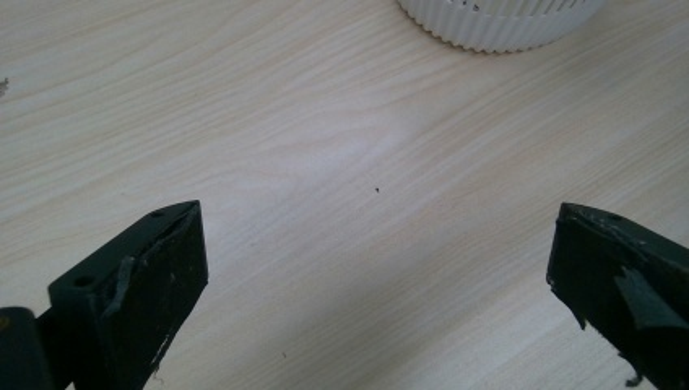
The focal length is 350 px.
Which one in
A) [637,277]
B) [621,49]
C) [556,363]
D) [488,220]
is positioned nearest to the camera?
[637,277]

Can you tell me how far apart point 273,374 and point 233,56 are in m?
0.19

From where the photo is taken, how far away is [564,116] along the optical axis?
0.686 feet

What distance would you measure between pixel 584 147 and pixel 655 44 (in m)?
0.10

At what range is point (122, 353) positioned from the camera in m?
0.06

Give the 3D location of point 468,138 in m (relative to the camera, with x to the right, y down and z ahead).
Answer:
(0.071, -0.032, 0.202)

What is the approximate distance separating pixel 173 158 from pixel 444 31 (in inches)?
7.00

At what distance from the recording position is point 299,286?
17.0 centimetres

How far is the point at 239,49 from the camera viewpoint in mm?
229

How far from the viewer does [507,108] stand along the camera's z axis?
0.21 meters

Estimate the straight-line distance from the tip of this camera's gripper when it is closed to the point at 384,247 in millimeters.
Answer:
67

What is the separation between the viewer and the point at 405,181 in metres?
0.19

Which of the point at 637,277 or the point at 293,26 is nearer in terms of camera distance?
the point at 637,277

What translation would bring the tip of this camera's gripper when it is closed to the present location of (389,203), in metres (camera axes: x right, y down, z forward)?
(0.014, -0.003, 0.073)

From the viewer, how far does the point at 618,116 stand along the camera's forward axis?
0.21 metres

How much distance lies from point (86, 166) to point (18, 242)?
0.161 ft

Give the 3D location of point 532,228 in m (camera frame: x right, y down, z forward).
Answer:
(0.097, 0.017, 0.182)

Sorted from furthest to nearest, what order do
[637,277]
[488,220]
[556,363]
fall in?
[488,220], [556,363], [637,277]

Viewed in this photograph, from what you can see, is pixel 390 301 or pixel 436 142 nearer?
pixel 390 301

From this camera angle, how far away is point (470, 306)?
166 mm

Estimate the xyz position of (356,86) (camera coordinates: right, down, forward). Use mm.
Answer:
(7, -67, 217)

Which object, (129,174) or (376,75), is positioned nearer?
(129,174)

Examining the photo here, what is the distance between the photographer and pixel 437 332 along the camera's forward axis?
0.530 feet

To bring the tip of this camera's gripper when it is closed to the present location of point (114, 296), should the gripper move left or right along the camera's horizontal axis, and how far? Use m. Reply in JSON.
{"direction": "left", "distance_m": 0.050}

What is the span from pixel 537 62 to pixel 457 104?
65mm

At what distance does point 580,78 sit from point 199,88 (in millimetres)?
239

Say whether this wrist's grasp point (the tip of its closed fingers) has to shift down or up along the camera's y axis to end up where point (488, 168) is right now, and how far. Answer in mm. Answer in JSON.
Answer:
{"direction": "up", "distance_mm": 23}
